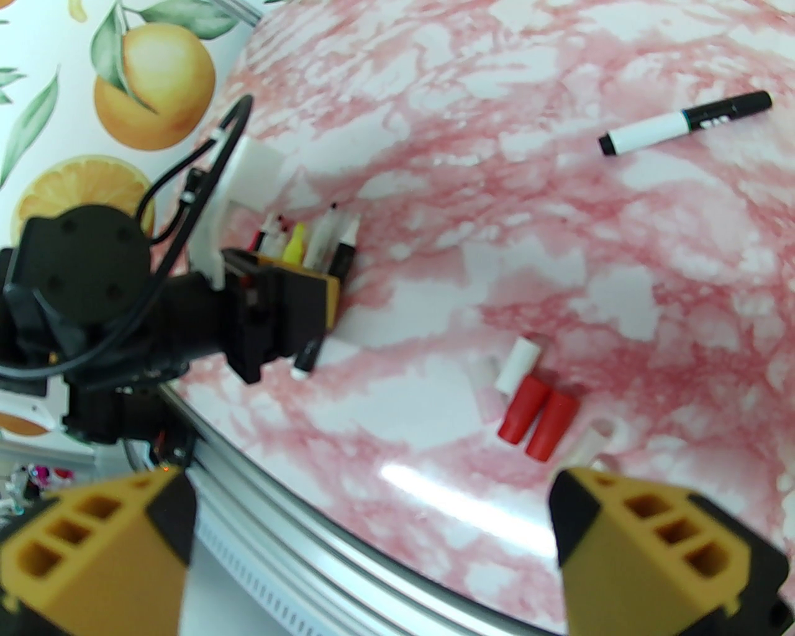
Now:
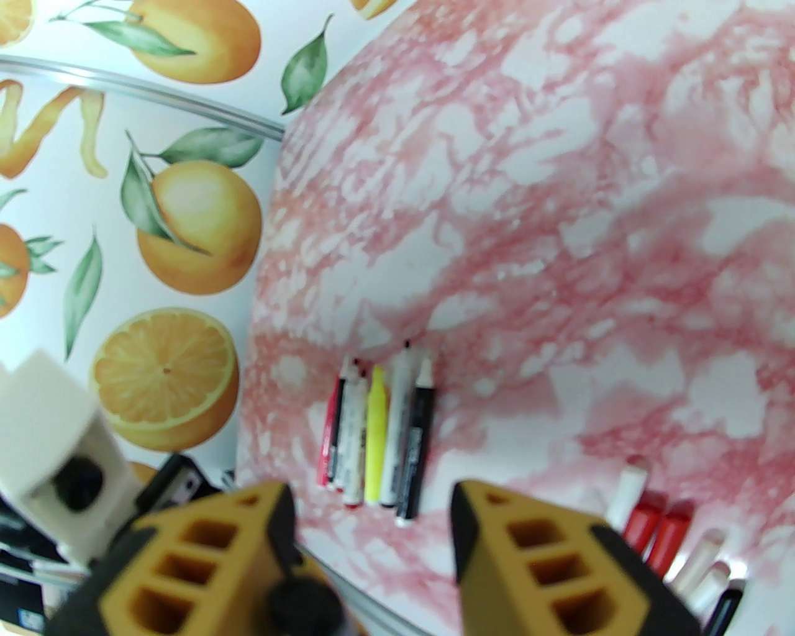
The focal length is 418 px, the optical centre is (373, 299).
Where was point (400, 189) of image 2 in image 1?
[362, 80]
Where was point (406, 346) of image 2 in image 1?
[332, 208]
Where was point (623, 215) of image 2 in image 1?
[558, 139]
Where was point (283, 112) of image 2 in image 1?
[266, 2]
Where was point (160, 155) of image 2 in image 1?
[140, 12]
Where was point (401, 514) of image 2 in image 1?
[297, 367]
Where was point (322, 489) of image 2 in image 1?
hidden
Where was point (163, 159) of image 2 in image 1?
[141, 17]
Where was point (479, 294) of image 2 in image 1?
[413, 173]
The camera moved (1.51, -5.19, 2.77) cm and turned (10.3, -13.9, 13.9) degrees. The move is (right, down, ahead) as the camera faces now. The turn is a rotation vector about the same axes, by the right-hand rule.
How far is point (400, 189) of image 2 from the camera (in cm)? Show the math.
In image 1: (362, 80)
Lens distortion: too large to triangulate
Depth by eye ~ 39.4 cm
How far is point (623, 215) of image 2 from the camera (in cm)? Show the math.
In image 1: (558, 139)
Lens distortion: too large to triangulate
Depth by eye ~ 20.0 cm
